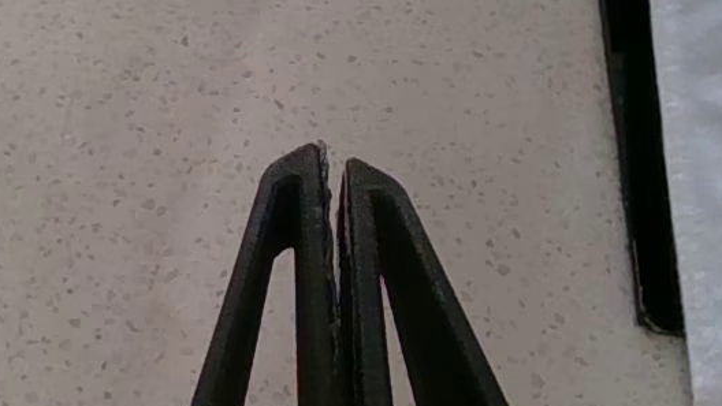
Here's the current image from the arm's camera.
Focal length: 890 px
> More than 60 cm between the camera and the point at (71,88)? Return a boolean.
False
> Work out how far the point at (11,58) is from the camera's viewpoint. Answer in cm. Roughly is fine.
35 cm.
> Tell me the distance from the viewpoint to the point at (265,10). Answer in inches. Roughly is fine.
15 in.
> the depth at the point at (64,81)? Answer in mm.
352 mm.
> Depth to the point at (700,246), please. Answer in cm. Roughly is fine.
35 cm.
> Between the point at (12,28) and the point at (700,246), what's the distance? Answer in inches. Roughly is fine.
11 in.
